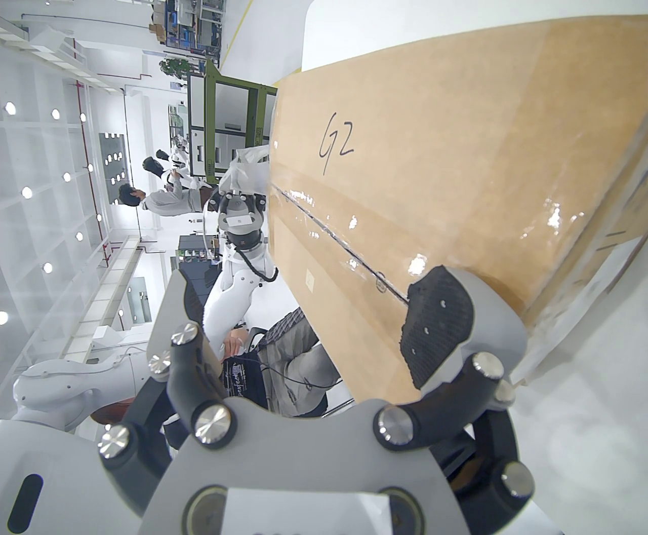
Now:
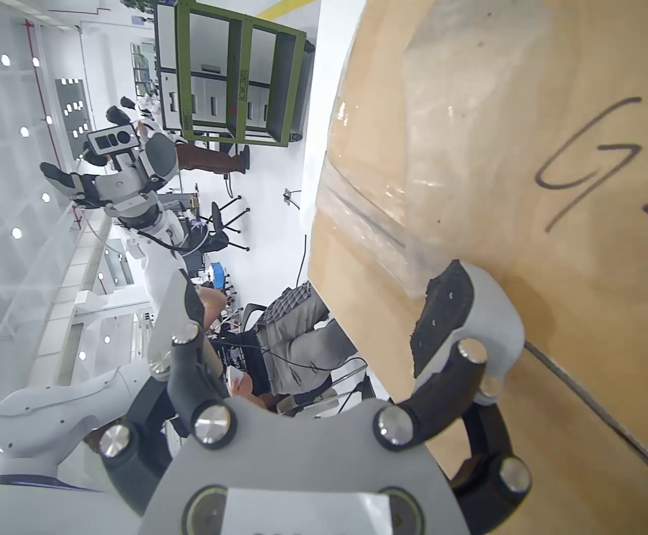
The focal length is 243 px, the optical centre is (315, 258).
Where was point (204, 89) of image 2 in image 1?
[227, 143]
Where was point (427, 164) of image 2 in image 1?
[302, 164]
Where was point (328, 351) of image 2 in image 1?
[321, 369]
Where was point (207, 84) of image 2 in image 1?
[229, 139]
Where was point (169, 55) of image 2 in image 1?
[198, 115]
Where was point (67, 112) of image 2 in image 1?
[107, 162]
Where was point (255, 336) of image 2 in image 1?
[256, 354]
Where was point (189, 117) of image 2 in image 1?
[212, 165]
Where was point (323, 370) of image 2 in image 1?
[316, 386]
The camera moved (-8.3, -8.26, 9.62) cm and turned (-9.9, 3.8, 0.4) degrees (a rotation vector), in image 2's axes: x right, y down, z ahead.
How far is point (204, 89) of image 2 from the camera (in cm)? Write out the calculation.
Same point in image 1: (227, 143)
Lens distortion: too large to triangulate
Depth ≈ 146.6 cm
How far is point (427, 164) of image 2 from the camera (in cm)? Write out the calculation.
Same point in image 1: (302, 164)
Lens distortion: small
Without the rotation = (302, 164) rotated by (9.9, -3.8, -0.4) degrees = (283, 111)
Parallax in x = 283 - 427 = -144 px
Pixels from centre = 283 - 315 = -32 px
Depth = (focal length · move right - pixels from centre · move ahead) / parallax = (243 · (-8.3) - (-32) · 9.62) / (-144) = (-2016.9 - (-307.84)) / (-144) = -1709.06 / (-144) = 11.9 cm
